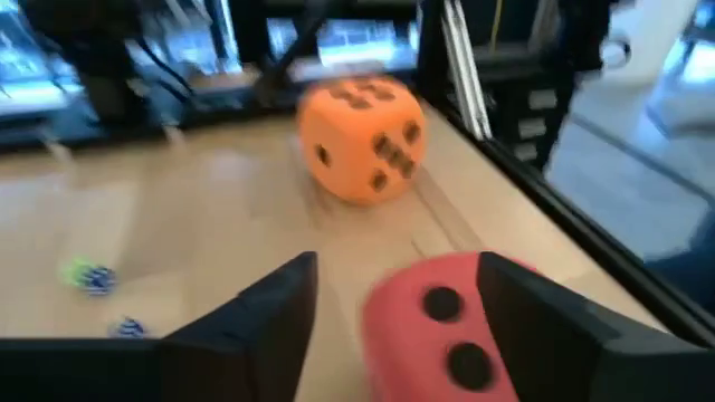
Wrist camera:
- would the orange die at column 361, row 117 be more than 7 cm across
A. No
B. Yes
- B
